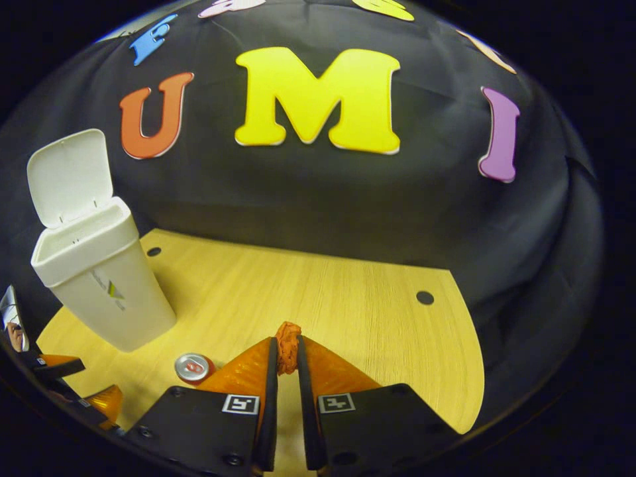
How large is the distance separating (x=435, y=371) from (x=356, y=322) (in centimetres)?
23.0

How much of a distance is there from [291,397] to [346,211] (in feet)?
1.509

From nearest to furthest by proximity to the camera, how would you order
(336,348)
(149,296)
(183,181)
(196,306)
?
1. (149,296)
2. (336,348)
3. (196,306)
4. (183,181)

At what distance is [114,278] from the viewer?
205 mm

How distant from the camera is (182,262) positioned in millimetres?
535

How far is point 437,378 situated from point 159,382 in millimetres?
547

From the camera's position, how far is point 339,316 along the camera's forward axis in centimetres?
44.0

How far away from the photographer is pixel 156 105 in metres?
0.356

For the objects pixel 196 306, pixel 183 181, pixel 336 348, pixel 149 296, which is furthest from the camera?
pixel 183 181

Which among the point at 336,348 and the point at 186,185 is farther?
the point at 186,185

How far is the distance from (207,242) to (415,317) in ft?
2.207

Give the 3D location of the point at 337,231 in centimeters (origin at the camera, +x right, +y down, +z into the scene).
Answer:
(5.2, -2.1, 55.6)

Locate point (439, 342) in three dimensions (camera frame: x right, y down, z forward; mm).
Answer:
(291, 260, 375)

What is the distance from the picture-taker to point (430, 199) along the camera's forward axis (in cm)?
45.5

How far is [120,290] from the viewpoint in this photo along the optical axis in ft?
0.717

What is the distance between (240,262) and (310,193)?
29.4 centimetres

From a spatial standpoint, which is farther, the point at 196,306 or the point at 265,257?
the point at 265,257

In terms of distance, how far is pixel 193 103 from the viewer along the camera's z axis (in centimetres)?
36.6

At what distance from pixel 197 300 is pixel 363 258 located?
46.8 centimetres

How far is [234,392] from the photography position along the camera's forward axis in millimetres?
59

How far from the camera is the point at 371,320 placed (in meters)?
0.435

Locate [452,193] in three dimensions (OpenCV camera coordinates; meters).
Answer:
(0.334, -0.124, 0.435)

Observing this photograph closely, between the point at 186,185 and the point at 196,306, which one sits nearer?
the point at 196,306
